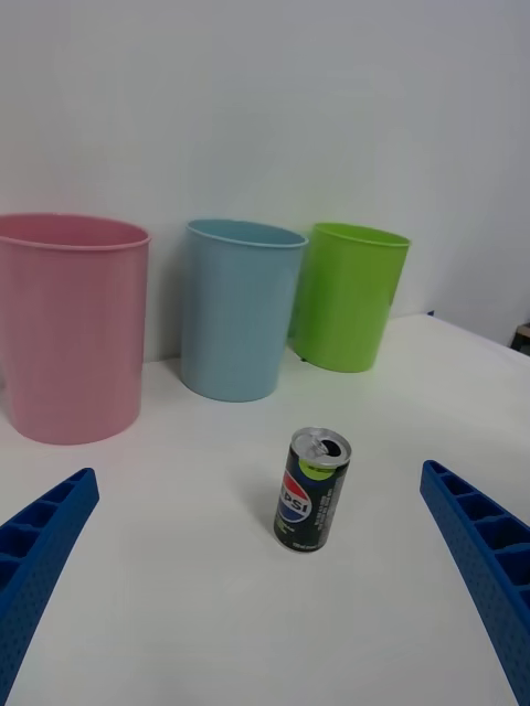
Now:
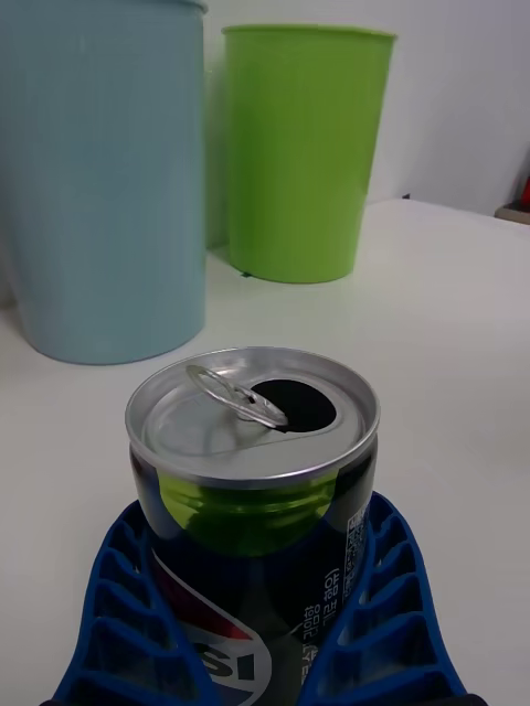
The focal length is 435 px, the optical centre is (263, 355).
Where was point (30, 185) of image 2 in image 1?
[215, 313]
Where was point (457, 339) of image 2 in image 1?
[424, 419]
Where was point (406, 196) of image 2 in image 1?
[431, 313]
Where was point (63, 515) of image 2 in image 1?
[213, 462]
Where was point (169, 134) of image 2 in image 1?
[281, 297]
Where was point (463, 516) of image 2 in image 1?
[391, 496]
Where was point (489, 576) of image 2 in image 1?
[394, 517]
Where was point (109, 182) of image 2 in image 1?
[251, 316]
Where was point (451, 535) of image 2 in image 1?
[383, 501]
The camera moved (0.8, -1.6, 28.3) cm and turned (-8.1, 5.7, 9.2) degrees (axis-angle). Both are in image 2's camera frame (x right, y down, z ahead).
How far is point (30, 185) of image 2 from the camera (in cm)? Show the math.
In image 1: (215, 313)
Lens distortion: small
Corrected for the turn = (215, 313) rotated by (8.1, -5.7, -9.2) degrees = (158, 261)
Shift in x = 158 - 30 = 128 px
Pixels from centre = 158 - 263 = -105 px
Depth = (focal length · move right - pixels from centre · move ahead) / shift = (435 · 0.8 - (-105) · 28.3) / 128 = (348 - (-2971.5)) / 128 = 3319.5 / 128 = 25.9 cm
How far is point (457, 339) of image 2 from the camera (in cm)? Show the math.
In image 1: (424, 419)
Lens distortion: small
Corrected for the turn = (424, 419) rotated by (8.1, -5.7, -9.2) degrees = (379, 334)
Shift in x = 379 - 457 = -78 px
Pixels from centre = 379 - 263 = 116 px
Depth = (focal length · move right - pixels from centre · move ahead) / shift = (435 · 0.8 - 116 · 28.3) / (-78) = (348 - 3282.8) / (-78) = -2934.8 / (-78) = 37.6 cm
